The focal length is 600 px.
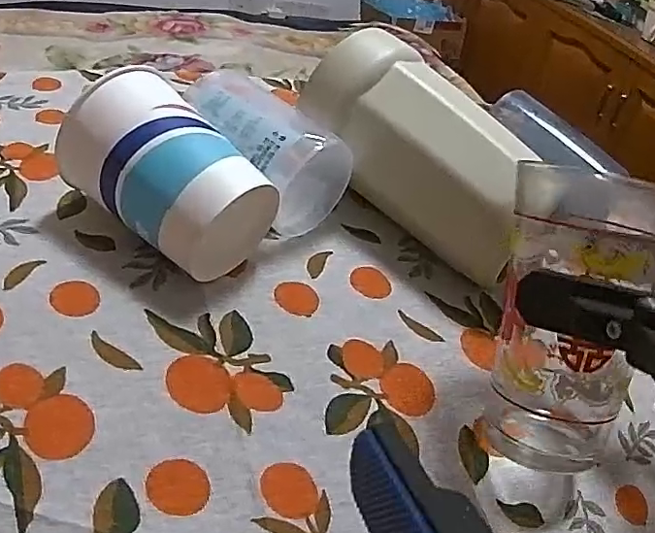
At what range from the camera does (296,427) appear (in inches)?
8.25

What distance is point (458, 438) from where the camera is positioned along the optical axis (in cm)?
22.7

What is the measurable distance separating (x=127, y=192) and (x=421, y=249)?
0.530ft

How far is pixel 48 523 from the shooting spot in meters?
0.15

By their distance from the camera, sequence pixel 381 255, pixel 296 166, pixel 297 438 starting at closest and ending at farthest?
pixel 297 438
pixel 296 166
pixel 381 255

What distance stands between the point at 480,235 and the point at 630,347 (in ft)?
0.41

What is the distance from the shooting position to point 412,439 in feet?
0.72

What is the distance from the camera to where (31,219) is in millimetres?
253

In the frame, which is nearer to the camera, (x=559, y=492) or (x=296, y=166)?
(x=559, y=492)

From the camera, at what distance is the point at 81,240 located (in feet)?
0.82

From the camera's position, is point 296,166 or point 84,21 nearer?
point 296,166

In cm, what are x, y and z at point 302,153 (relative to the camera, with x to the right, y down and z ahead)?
(-1.1, -5.1, 26.8)

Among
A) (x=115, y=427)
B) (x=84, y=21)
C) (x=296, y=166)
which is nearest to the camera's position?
(x=115, y=427)

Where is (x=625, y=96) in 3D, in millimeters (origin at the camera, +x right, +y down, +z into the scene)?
(856, -454, 1469)

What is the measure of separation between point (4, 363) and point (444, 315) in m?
0.20

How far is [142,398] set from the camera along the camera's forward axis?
0.651 ft

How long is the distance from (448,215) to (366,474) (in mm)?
185

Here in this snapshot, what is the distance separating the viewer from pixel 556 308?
180mm

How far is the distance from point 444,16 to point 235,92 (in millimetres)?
1946

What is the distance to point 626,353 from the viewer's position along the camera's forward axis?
15.8 centimetres

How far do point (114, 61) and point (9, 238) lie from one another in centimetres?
92.4

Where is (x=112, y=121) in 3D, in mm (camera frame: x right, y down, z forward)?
(-87, -61, 231)
